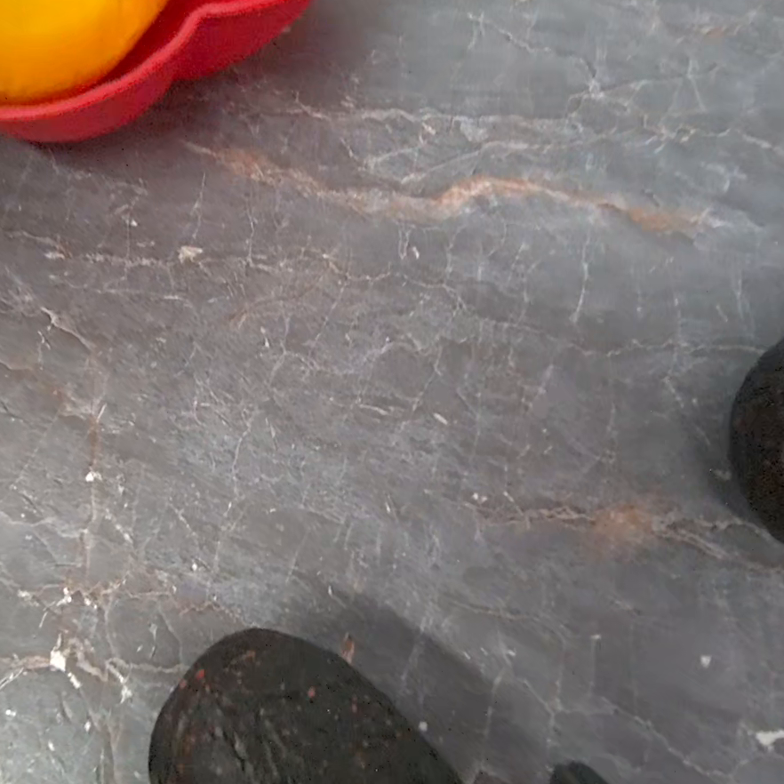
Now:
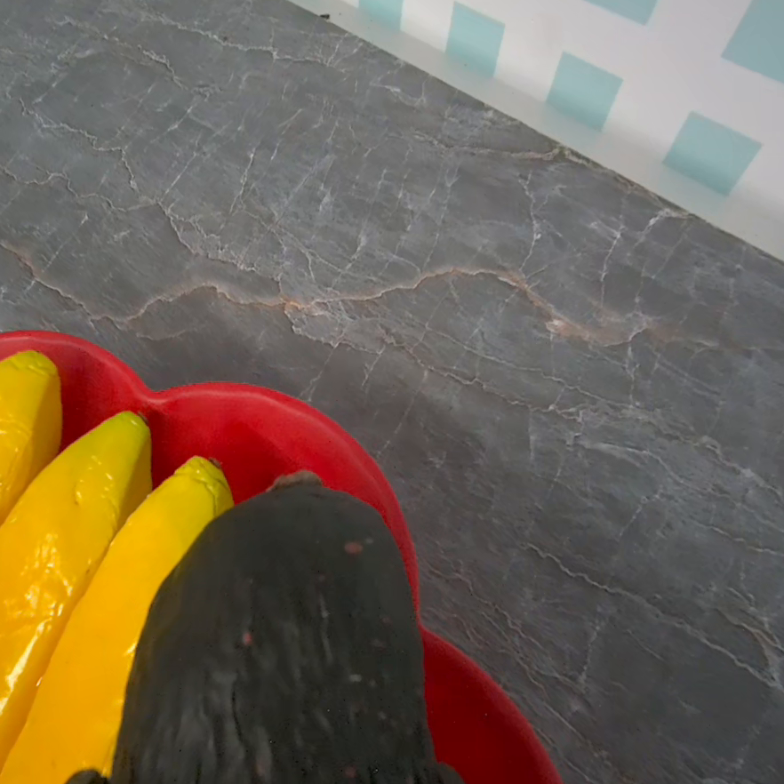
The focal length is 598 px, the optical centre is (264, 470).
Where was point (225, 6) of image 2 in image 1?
out of view
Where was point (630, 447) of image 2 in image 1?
out of view
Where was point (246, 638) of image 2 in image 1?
moved
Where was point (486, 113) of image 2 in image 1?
out of view
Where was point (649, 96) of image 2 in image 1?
out of view
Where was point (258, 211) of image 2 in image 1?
out of view
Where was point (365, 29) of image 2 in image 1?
out of view
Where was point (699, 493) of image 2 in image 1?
out of view
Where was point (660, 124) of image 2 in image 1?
out of view
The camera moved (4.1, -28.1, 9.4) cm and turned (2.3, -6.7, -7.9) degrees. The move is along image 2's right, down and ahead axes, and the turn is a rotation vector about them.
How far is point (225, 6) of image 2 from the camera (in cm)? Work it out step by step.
Same point in image 1: out of view, so can't triangulate
Depth ≈ 31.2 cm
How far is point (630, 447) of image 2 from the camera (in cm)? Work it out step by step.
Same point in image 1: out of view, so can't triangulate
Depth ≈ 19.3 cm
